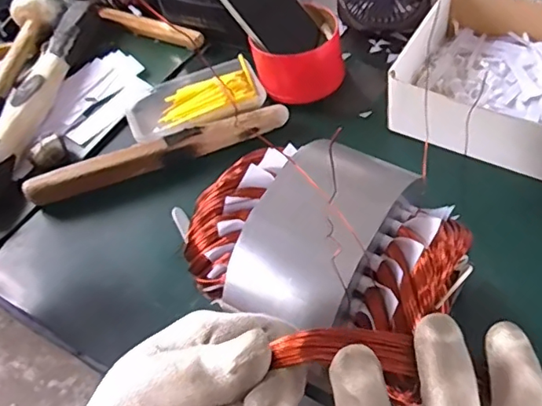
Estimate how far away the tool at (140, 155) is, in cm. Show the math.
Opposite edges: (25, 195), (288, 112)
Actual size parallel to the image plane: about 29.5 cm
Apparent size = sqrt((288 - 25)^2 + (195 - 112)^2) = 276 px
Focal length: about 540 px
Depth = focal length * actual size / apparent size = 540 * 29.5 / 276 = 57.7 cm
